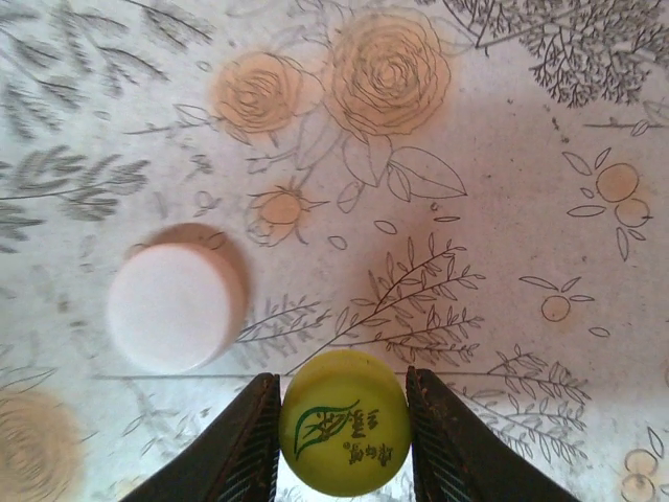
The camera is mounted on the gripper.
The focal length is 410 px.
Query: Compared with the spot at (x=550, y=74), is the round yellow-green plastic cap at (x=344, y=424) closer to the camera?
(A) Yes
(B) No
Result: A
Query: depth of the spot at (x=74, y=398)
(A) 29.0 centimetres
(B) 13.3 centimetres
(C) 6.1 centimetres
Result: B
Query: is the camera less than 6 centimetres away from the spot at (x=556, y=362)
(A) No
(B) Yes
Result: A
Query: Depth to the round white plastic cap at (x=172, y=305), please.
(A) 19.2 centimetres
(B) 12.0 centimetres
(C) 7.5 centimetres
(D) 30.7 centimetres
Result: B
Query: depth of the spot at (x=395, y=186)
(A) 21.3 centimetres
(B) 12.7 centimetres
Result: B
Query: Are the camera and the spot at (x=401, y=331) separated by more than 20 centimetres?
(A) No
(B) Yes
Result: A
